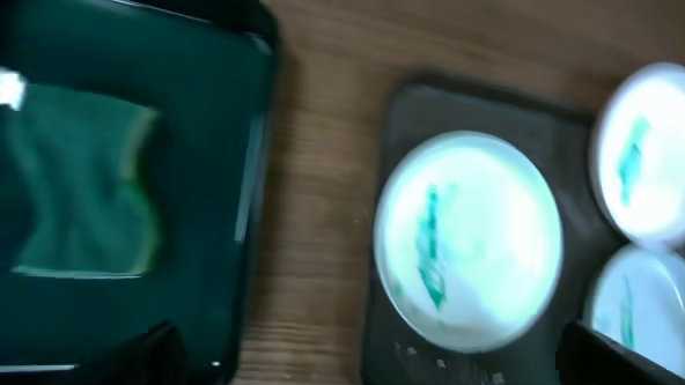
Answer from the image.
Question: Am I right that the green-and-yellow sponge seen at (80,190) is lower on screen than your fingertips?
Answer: No.

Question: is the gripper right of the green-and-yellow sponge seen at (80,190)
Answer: yes

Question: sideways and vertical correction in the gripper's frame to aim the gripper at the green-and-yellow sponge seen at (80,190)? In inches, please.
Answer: Shift 7.6 inches left and 1.0 inches down.

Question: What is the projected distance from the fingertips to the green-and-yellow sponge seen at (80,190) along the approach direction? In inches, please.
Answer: 6.1 inches in the pointing direction.

